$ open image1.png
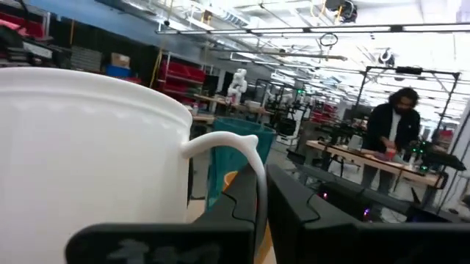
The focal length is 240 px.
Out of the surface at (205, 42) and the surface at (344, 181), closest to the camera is the surface at (344, 181).
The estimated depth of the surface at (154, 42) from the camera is 473 cm.
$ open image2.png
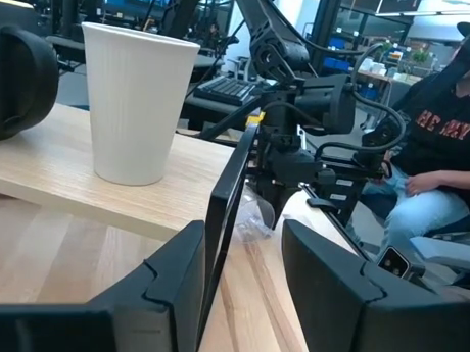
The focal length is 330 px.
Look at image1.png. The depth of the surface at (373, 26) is 312 cm.
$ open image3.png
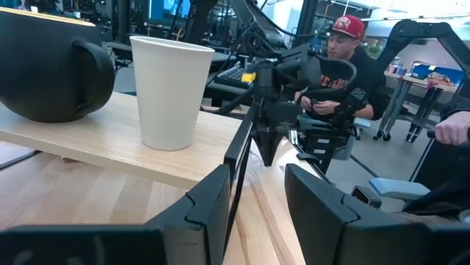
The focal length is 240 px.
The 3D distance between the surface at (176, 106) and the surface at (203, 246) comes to 19 cm.
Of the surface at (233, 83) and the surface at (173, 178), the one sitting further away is the surface at (233, 83).
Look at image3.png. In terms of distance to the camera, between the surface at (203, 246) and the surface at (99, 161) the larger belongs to the surface at (99, 161).
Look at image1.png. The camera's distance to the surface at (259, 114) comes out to 439 cm.
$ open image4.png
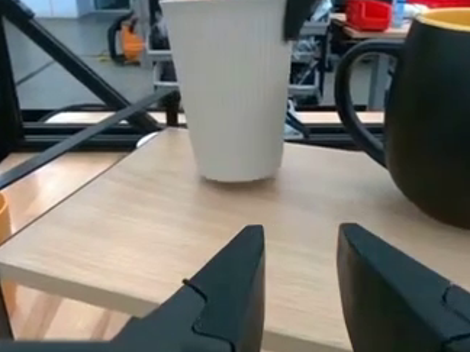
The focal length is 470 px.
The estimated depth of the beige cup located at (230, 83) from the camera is 26 cm.
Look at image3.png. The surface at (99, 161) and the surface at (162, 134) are 6 cm apart.
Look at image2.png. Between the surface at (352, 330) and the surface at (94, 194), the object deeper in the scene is the surface at (94, 194).
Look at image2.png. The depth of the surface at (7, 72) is 22 cm.
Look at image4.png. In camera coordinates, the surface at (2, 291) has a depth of 24 cm.
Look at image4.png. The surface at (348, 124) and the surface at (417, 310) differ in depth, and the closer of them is the surface at (417, 310).
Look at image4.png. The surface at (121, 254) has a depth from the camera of 24 cm.
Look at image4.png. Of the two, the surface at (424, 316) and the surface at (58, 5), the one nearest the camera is the surface at (424, 316).
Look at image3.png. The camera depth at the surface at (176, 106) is 23 cm.
